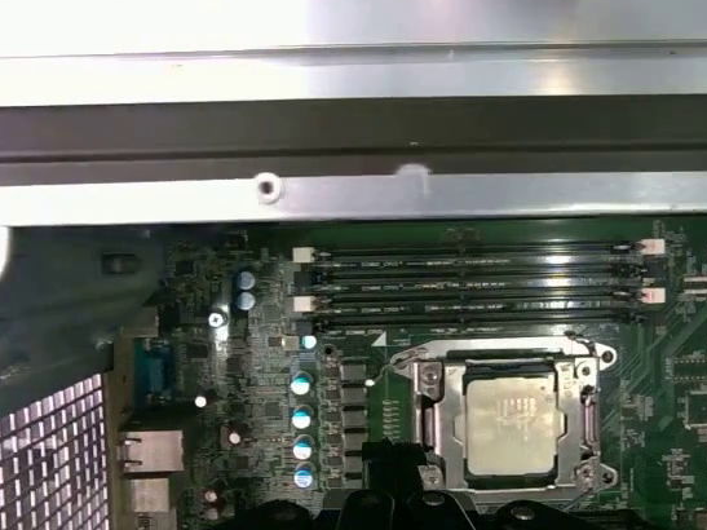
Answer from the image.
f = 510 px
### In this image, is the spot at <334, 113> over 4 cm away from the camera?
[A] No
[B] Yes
B

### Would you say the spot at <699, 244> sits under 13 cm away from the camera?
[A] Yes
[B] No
B

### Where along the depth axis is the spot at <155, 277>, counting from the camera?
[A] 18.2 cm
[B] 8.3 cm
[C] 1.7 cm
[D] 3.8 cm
A

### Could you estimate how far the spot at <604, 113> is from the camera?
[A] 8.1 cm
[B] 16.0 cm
A

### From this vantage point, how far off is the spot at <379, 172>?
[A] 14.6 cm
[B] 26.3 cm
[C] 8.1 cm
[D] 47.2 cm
C

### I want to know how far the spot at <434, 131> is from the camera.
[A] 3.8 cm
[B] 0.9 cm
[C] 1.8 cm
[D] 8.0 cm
D

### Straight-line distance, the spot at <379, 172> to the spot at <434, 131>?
1.1 cm

